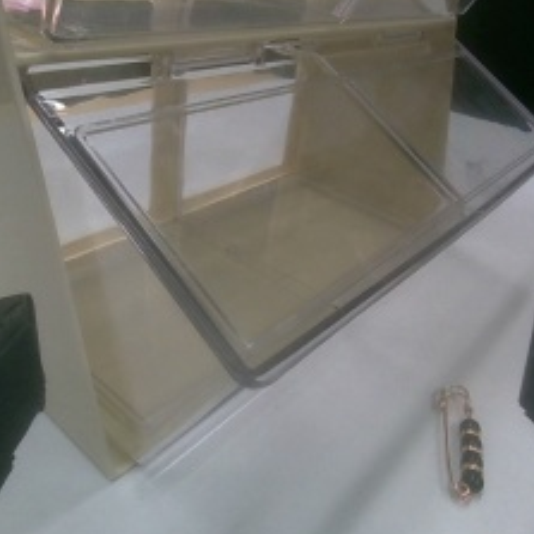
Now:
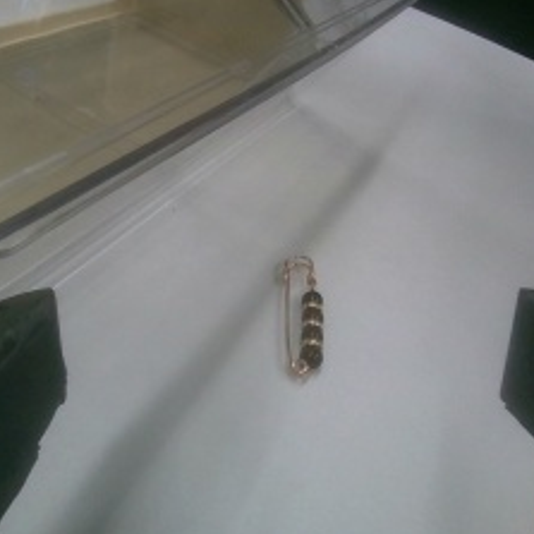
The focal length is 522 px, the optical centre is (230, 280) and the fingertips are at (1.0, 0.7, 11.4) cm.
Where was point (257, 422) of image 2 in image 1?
out of view
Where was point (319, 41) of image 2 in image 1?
[467, 209]
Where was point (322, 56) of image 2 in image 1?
[470, 221]
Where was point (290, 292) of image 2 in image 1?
[448, 420]
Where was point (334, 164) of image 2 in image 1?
[484, 296]
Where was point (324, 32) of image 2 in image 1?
[471, 201]
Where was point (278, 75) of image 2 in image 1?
[436, 242]
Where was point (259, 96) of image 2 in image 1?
[422, 261]
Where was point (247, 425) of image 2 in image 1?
out of view
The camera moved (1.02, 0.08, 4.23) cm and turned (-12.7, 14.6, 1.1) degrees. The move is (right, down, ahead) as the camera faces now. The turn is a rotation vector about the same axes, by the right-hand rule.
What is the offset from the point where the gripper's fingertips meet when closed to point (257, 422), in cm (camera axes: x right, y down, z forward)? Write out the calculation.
Same point in image 1: out of view, so can't triangulate
Depth by eye ≈ 15.5 cm
Right of the camera = (x - centre x) · depth / focal length = (257 - 230) · 15.5 / 522 = 0.8 cm
Down from the camera = (y - centre y) · depth / focal length = (422 - 280) · 15.5 / 522 = 4.2 cm
From the fingertips = (right, down, depth) - fingertips = (0.8, 4.2, 15.5) - (1.0, 0.7, 11.4) = (-0.2, 3.5, 4.1) cm
Between the fingers? no
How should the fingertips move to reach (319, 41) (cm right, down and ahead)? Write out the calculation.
Same point in image 1: (467, 209)
Lens distortion: small
Corrected for the turn = (467, 209) rotated by (12.7, -14.6, -1.1) degrees = (326, 92)
Disparity in y = 92 - 41 = 51 px
Pixels from centre = 92 - 280 = -188 px
Depth = (focal length · move down - pixels from centre · move ahead) / disparity = (522 · 0.08 - (-188) · 4.23) / 51 = (41.76 - (-795.24)) / 51 = 837 / 51 = 16.4 cm
Right of the camera = (x - centre x) · depth / focal length = (319 - 230) · 16.4 / 522 = 2.8 cm
Down from the camera = (y - centre y) · depth / focal length = (41 - 280) · 16.4 / 522 = -7.5 cm
From the fingertips = (right, down, depth) - fingertips = (2.8, -7.5, 16.4) - (1.0, 0.7, 11.4) = (1.8, -8.2, 5.0) cm
Between the fingers? no
